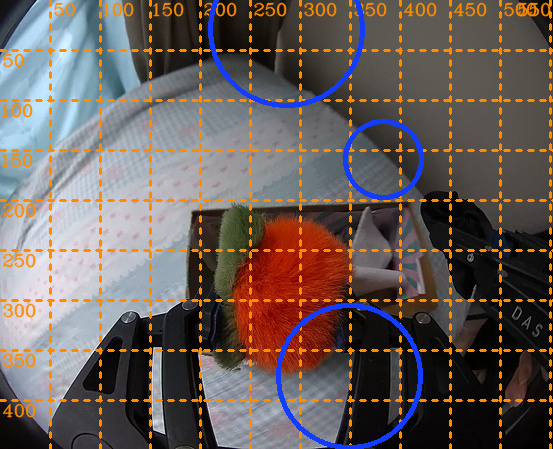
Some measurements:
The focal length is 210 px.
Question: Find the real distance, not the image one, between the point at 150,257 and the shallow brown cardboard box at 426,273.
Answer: 43.5 cm

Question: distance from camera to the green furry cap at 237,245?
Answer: 7.5 cm

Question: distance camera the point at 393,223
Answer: 31.7 cm

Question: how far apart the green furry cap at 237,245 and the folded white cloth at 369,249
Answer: 23.8 cm

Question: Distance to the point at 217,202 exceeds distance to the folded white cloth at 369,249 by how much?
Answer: 10.4 cm

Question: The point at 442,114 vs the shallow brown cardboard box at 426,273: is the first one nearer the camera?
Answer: nope

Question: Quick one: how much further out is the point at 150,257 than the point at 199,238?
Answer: 5.5 cm

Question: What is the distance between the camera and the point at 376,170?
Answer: 44.1 cm

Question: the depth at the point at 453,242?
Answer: 9.8 cm

